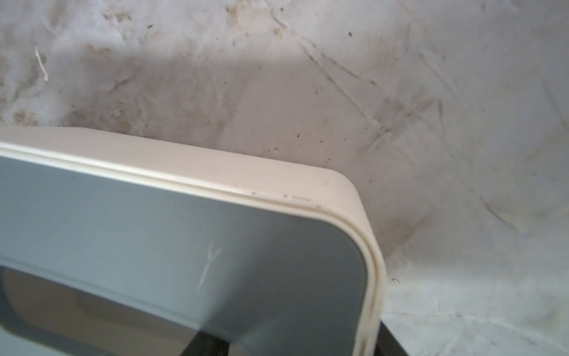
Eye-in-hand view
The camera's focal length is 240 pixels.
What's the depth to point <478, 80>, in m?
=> 0.098 meters
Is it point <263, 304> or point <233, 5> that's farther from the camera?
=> Point <233, 5>
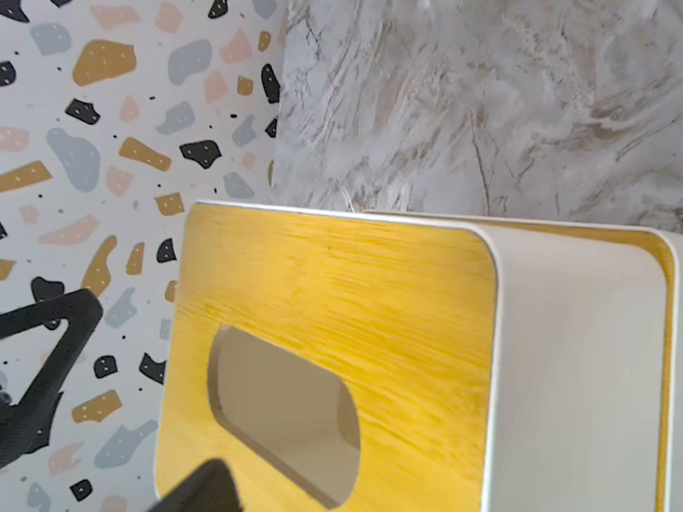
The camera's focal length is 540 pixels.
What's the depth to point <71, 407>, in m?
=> 0.679 meters
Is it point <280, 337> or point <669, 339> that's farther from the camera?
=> Point <280, 337>
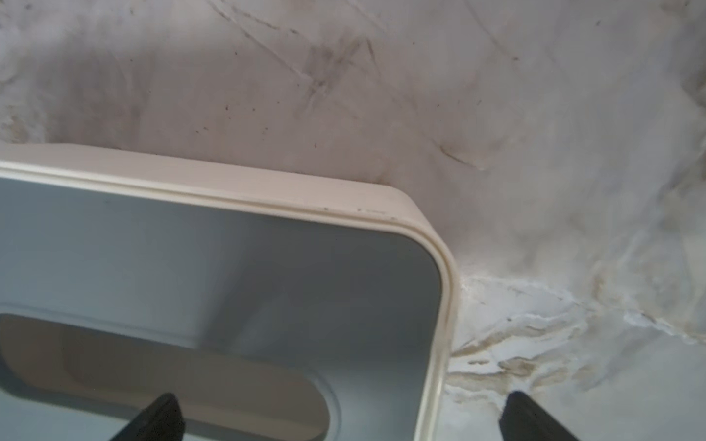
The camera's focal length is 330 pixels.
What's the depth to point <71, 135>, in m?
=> 0.146 meters
